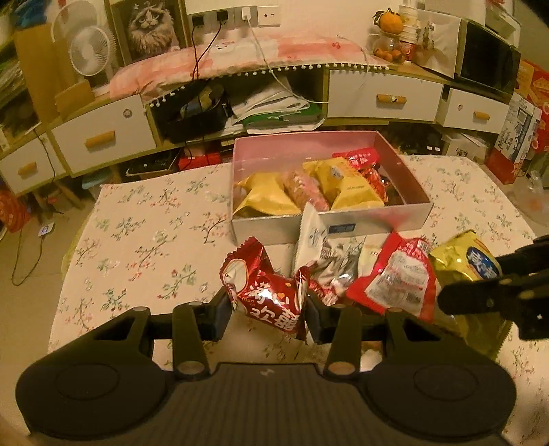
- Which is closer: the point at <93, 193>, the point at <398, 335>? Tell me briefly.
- Looks like the point at <398, 335>.
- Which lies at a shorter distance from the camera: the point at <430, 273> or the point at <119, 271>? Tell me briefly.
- Should be the point at <430, 273>.
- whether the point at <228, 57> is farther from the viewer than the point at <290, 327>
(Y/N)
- Y
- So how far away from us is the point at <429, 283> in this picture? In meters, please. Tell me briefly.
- Somewhere near 0.218 m.
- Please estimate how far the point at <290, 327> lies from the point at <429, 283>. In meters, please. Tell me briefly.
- Approximately 0.177 m.
